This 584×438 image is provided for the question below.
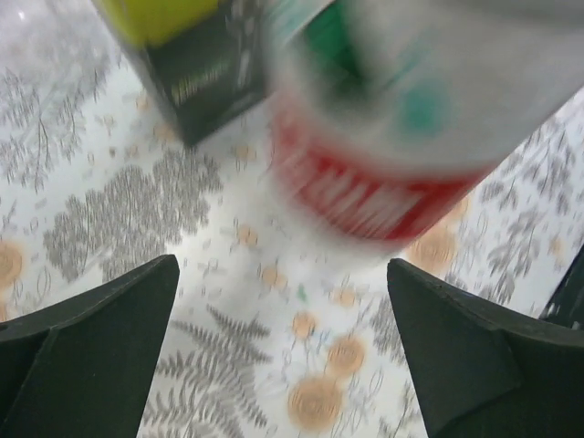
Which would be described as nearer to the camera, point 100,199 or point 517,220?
point 100,199

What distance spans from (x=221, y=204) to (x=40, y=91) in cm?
15.1

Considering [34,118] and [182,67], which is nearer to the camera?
[182,67]

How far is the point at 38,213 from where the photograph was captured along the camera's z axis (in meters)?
0.245

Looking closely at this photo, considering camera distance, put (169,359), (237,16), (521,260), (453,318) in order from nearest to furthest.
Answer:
(453,318)
(237,16)
(169,359)
(521,260)

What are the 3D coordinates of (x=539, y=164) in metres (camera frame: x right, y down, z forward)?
(0.215, -0.049, 0.299)

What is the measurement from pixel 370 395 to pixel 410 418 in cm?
3.6

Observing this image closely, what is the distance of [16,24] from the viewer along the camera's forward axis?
0.832 feet

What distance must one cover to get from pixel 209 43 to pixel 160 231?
14.3 cm

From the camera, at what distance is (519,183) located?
29.5 cm

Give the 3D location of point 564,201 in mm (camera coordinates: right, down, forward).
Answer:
(237, -18, 299)

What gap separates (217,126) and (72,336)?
20.0 cm

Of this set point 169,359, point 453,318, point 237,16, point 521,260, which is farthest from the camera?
point 521,260

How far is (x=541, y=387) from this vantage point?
2.52 inches

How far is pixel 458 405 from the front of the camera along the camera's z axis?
9.3cm

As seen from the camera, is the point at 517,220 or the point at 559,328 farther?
the point at 517,220

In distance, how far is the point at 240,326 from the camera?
25.7 centimetres

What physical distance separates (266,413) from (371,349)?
89 millimetres

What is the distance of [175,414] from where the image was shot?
246 mm

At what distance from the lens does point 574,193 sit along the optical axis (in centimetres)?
30.1

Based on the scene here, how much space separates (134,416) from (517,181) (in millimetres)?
317

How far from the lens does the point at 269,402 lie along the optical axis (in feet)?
0.837

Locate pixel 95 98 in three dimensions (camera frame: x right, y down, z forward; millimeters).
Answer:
(-137, -90, 256)
